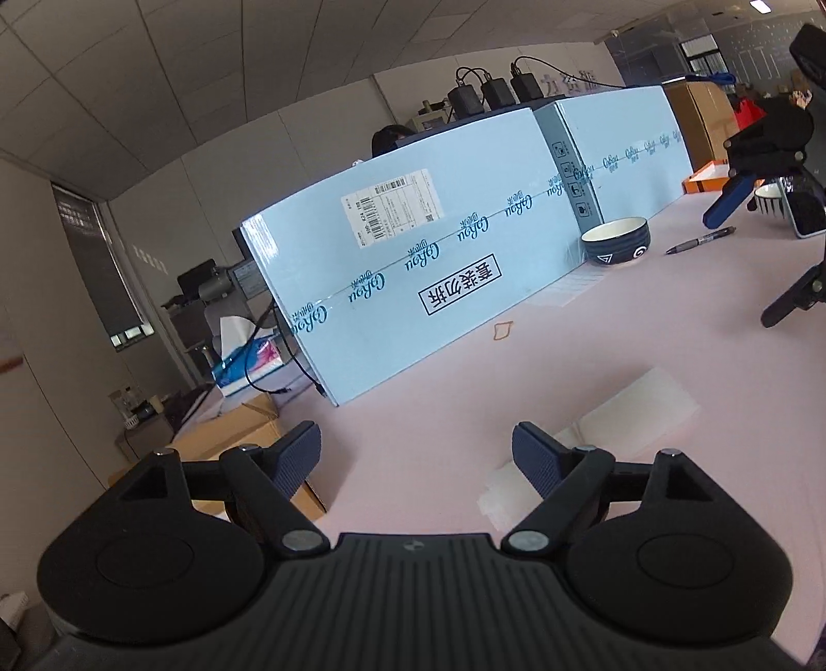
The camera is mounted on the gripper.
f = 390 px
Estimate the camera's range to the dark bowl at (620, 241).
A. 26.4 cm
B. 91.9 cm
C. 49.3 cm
C
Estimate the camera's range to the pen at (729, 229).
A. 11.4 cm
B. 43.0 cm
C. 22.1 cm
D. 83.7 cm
B
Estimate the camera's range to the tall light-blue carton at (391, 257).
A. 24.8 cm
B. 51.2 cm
B
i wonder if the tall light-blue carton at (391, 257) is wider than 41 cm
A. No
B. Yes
A
